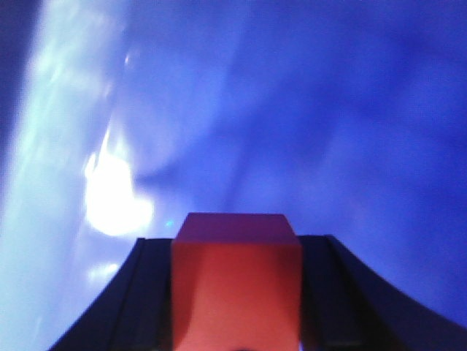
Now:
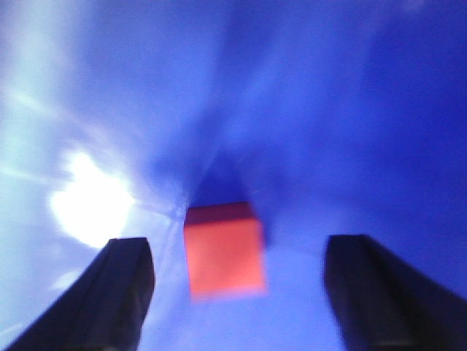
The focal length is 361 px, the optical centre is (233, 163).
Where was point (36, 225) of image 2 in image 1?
[62, 211]
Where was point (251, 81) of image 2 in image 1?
[324, 41]
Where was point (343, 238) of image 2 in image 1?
on the gripper
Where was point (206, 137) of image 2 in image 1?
[266, 111]
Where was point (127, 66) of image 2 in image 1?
[172, 19]
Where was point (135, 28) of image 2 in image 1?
out of view
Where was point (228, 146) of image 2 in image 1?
[291, 122]
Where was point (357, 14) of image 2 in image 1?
out of view
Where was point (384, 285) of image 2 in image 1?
on the gripper
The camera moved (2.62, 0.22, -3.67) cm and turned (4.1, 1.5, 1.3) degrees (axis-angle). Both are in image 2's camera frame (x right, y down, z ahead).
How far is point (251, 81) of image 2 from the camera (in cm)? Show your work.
Match in image 1: (324, 41)
Lens distortion: small
Corrected for the turn = (324, 41) rotated by (-4.1, -1.5, -1.3) degrees = (310, 68)
Parallax in x = 310 − 251 = 59 px
Pixels from centre = 310 − 233 = 77 px
Depth = (focal length × move right − pixels from centre × move ahead) ÷ parallax = (361 × 2.62 − 77 × (-3.67)) ÷ 59 = (945.82 − (-282.59)) ÷ 59 = 1228.41 ÷ 59 = 20.8 cm
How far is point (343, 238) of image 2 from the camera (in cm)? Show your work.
Match in image 1: it moves with the camera, so can't triangulate
Depth by eye ≈ 10.5 cm
